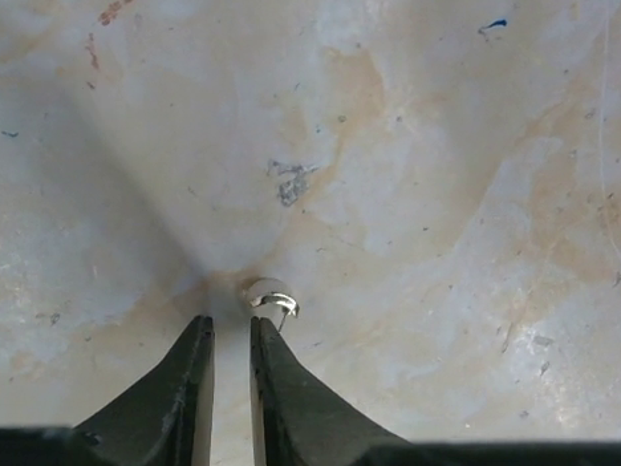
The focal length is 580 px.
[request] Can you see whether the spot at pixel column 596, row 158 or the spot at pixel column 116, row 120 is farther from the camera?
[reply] the spot at pixel column 596, row 158
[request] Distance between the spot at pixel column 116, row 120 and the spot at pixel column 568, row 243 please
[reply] approximately 4.9 in
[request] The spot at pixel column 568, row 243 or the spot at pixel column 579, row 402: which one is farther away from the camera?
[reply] the spot at pixel column 579, row 402
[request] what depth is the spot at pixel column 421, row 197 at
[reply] approximately 5.9 in
